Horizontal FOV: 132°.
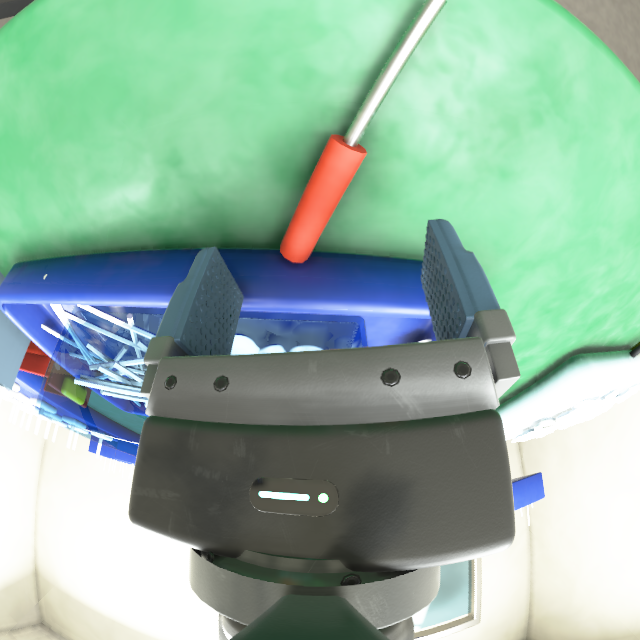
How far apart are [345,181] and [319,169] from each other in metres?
0.014

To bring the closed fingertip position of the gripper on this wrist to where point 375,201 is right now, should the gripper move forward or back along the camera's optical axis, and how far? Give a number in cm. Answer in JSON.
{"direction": "forward", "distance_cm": 2.9}

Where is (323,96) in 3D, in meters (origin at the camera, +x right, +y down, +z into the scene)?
(0.002, -0.108, 0.105)

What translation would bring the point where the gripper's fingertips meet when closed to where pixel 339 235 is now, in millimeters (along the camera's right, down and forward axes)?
(11, -28, 51)

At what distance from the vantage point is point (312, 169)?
0.458ft

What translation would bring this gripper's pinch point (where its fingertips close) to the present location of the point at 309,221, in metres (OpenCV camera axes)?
(-0.007, -0.027, 0.019)

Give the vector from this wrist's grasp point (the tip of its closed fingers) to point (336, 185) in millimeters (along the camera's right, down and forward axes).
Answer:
(7, -40, 1)

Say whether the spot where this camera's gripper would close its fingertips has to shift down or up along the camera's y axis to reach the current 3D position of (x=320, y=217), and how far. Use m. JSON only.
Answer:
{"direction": "up", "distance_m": 0.028}

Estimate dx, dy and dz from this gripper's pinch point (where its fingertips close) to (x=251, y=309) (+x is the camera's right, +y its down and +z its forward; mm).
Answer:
(-42, 22, 34)

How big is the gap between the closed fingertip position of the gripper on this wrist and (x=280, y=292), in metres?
0.042

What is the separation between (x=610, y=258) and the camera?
0.173 m

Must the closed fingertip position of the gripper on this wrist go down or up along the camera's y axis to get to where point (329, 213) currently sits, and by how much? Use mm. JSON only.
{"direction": "up", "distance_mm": 31}

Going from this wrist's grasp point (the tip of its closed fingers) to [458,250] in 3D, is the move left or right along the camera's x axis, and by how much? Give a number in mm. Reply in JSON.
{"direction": "right", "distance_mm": 49}

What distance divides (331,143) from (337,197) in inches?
1.18

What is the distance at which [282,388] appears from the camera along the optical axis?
66 mm

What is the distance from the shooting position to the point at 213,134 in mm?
117

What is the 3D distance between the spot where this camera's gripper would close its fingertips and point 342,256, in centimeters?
5.9

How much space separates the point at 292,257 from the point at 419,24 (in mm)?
148

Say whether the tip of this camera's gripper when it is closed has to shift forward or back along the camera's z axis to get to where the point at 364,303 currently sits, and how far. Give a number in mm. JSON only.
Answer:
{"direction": "forward", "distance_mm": 35}

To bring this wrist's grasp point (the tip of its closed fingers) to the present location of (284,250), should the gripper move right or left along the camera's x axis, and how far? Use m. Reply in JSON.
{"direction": "left", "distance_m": 0.024}
